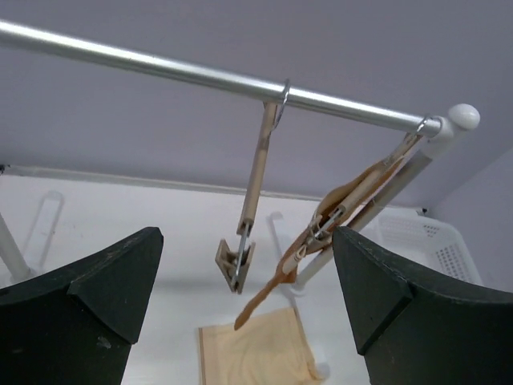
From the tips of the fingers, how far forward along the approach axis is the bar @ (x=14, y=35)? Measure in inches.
5.2 inches along the approach axis.
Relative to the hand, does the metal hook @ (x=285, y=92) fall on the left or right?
I'm going with right.
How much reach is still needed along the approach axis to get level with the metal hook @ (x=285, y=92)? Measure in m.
About 0.152 metres, forward only.
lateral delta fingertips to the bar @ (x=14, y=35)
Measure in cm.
15.6 centimetres to the left or so.
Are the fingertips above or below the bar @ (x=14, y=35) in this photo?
In the photo, the fingertips are below the bar @ (x=14, y=35).
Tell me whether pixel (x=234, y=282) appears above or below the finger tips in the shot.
Pixel (x=234, y=282) appears below the finger tips in the shot.
